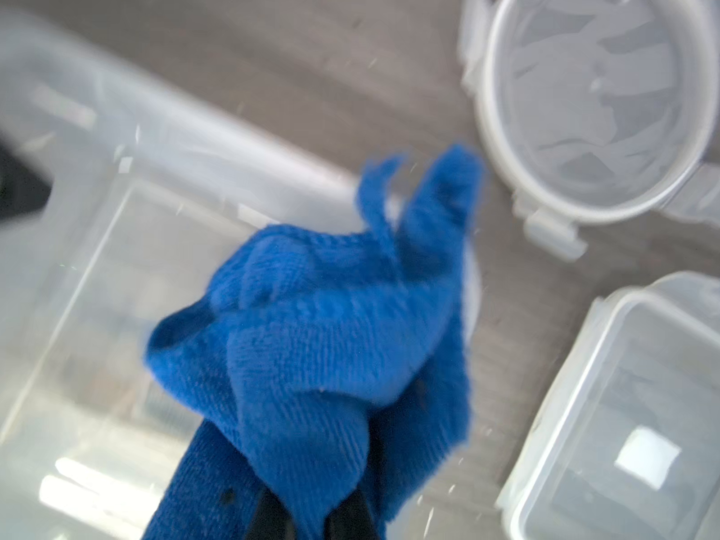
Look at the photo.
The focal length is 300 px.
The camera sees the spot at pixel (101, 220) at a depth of 15.2 cm.
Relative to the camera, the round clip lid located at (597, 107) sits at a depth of 20.2 cm.
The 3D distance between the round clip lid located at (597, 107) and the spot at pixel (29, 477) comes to 38.9 cm.
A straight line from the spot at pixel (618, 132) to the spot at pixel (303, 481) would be 25.1 cm long.
